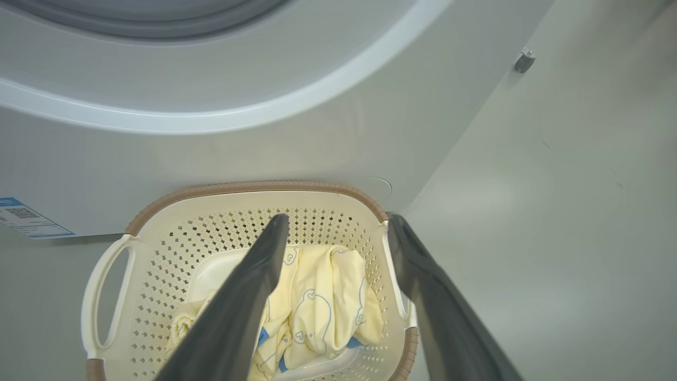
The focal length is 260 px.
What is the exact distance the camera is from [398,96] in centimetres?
23.8

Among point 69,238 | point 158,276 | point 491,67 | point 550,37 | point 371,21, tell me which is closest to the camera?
point 371,21

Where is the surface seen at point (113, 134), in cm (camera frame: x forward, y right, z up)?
(22.2, -19.6, 4.3)

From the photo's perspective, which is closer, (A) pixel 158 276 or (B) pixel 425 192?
(A) pixel 158 276

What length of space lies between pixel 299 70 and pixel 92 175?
0.242 metres

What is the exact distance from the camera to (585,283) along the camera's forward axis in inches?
17.80

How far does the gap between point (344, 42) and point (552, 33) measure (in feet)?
4.663

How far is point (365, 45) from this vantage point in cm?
20.8

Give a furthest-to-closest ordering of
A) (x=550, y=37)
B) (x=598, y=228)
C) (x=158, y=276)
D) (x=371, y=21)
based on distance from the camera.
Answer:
(x=550, y=37), (x=598, y=228), (x=158, y=276), (x=371, y=21)

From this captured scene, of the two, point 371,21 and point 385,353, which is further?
point 385,353

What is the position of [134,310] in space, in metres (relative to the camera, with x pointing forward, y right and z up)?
(0.252, -0.203, -0.128)

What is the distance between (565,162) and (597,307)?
360mm

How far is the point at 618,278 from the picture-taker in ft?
1.534

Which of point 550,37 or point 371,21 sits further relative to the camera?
point 550,37

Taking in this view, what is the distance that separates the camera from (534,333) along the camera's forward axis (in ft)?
1.289

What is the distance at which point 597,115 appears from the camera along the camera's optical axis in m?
0.785

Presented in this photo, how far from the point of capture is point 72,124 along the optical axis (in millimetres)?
207

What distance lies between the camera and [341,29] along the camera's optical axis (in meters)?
0.197

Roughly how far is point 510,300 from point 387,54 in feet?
1.429

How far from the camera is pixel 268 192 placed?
12.63 inches

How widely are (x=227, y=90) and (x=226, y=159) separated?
0.252 ft

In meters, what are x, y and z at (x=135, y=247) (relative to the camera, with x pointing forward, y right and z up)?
(0.264, -0.209, -0.067)

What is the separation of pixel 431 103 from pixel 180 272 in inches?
14.24
